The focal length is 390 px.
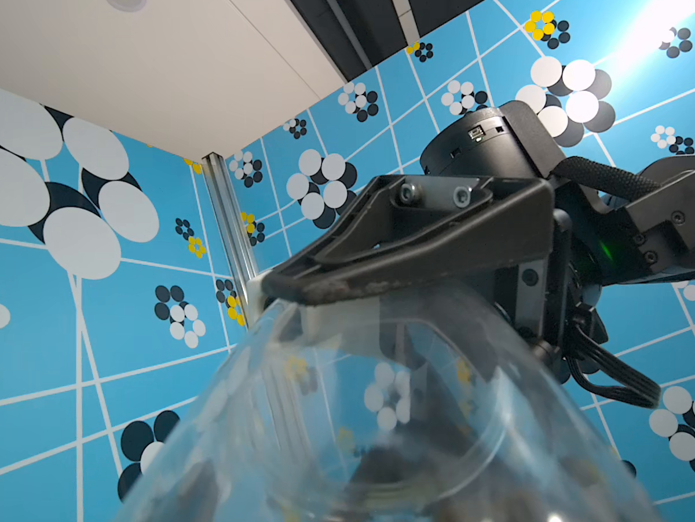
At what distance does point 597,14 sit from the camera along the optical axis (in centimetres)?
56.3

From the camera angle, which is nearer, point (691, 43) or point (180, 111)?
point (691, 43)

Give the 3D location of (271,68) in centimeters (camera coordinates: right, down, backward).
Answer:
(-14.5, -35.4, -76.7)

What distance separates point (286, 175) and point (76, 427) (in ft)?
1.569

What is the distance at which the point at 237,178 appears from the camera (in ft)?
2.573

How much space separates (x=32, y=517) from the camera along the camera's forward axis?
0.362 meters

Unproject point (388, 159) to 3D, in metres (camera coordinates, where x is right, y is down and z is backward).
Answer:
(0.076, -0.167, -0.672)

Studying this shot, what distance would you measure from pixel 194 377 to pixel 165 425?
77 mm

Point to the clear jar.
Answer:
(342,467)

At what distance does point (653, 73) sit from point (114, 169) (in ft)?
2.610

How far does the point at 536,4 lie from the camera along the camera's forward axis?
599 mm

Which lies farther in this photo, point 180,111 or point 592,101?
point 180,111

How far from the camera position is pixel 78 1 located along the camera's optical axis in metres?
0.512

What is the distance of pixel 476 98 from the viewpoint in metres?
0.624

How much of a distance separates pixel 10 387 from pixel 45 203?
0.651 feet

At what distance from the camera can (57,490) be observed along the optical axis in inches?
15.16

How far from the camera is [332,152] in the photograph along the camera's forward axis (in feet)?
2.340

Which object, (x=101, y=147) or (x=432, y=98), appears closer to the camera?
(x=101, y=147)
